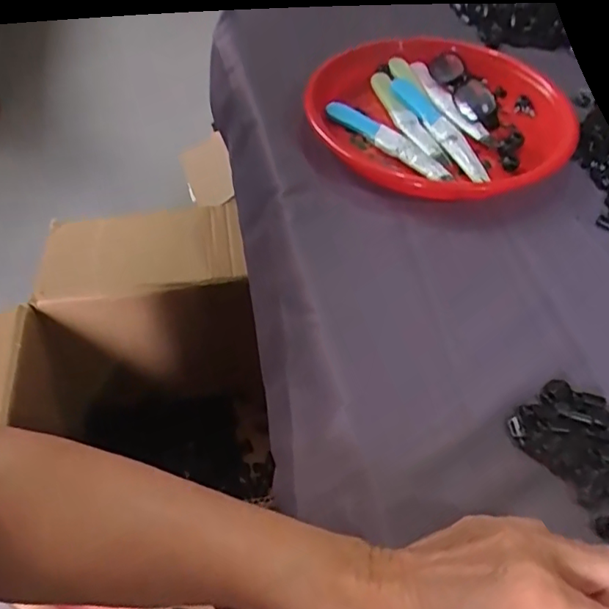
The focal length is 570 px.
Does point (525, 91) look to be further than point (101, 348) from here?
No

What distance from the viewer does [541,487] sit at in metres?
0.336

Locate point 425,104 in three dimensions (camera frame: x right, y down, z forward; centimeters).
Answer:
(12.4, -20.5, 58.0)

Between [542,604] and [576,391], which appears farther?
[576,391]

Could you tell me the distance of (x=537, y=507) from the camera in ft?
1.078

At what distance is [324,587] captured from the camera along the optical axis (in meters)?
0.267

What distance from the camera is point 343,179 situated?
1.650 feet

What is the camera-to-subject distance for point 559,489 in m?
0.335

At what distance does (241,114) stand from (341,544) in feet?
1.512

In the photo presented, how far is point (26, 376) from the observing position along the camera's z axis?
828mm

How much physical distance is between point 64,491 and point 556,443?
28.4 centimetres

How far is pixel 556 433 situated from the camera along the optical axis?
0.355 m

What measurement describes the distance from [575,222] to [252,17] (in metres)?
0.414

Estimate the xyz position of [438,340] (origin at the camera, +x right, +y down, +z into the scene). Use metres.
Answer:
(0.094, 0.025, 0.399)

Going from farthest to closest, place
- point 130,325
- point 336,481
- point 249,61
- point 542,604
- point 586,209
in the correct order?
1. point 130,325
2. point 249,61
3. point 586,209
4. point 336,481
5. point 542,604

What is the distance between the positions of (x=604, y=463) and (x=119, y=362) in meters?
0.684

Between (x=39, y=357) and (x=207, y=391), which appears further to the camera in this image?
(x=207, y=391)

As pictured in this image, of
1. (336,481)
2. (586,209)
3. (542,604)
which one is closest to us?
(542,604)

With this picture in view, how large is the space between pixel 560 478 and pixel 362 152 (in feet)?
1.103

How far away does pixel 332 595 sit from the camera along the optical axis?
0.265 m

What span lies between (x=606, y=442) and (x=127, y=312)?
58.4cm

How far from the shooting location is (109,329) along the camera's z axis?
0.770m

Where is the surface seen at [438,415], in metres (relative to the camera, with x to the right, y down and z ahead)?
(0.087, 0.072, 0.368)
